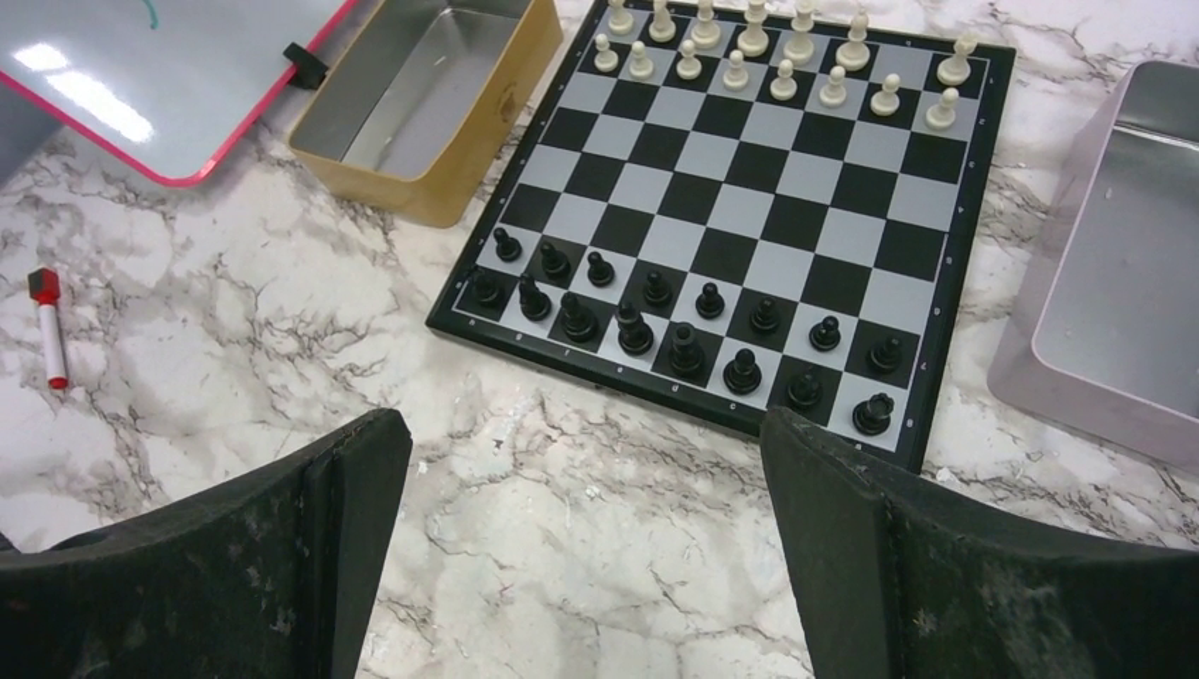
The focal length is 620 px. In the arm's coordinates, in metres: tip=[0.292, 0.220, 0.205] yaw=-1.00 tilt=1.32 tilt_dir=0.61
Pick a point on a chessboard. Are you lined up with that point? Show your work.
Chessboard: pixel (713, 258)
Spot straight below the gripper: (655, 535)
Error right in the image ≈ 0.041 m
Error up in the image ≈ 0.149 m
Image right, in the arm's axes = (cos(yaw), sin(yaw)) = (cos(-1.00), sin(-1.00)) = (0.540, -0.841)
Image up, in the arm's axes = (-sin(yaw), cos(yaw)) = (0.841, 0.540)
Move = error right × image right + error up × image up = 0.041 × (0.540, -0.841) + 0.149 × (0.841, 0.540) = (0.147, 0.046) m
Target = tip + move = (0.292, 0.220) + (0.147, 0.046) = (0.439, 0.266) m
Length of the move = √(0.147² + 0.046²) = 0.154 m
Lined up (within 0.02 m)? 0.154 ≥ 0.02, so no
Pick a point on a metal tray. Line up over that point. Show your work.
Metal tray: pixel (1096, 360)
Spot straight below the gripper: (655, 535)
Error right in the image ≈ 0.231 m
Error up in the image ≈ 0.078 m
Image right, in the arm's axes = (cos(yaw), sin(yaw)) = (cos(-1.00), sin(-1.00)) = (0.540, -0.841)
Image up, in the arm's axes = (-sin(yaw), cos(yaw)) = (0.841, 0.540)
Move = error right × image right + error up × image up = 0.231 × (0.540, -0.841) + 0.078 × (0.841, 0.540) = (0.190, -0.152) m
Target = tip + move = (0.292, 0.220) + (0.190, -0.152) = (0.482, 0.068) m
Length of the move = √(0.190² + (-0.152)²) = 0.243 m
Lined up to begin with (within 0.02 m)? 0.243 ≥ 0.02, so no
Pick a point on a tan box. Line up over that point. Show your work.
Tan box: pixel (402, 130)
Spot straight below the gripper: (655, 535)
Error right in the image ≈ -0.176 m
Error up in the image ≈ 0.292 m
Image right, in the arm's axes = (cos(yaw), sin(yaw)) = (cos(-1.00), sin(-1.00)) = (0.540, -0.841)
Image up, in the arm's axes = (-sin(yaw), cos(yaw)) = (0.841, 0.540)
Move = error right × image right + error up × image up = -0.176 × (0.540, -0.841) + 0.292 × (0.841, 0.540) = (0.151, 0.306) m
Target = tip + move = (0.292, 0.220) + (0.151, 0.306) = (0.443, 0.526) m
Length of the move = √(0.151² + 0.306²) = 0.341 m
Lined up to begin with (within 0.02 m)? 0.341 ≥ 0.02, so no
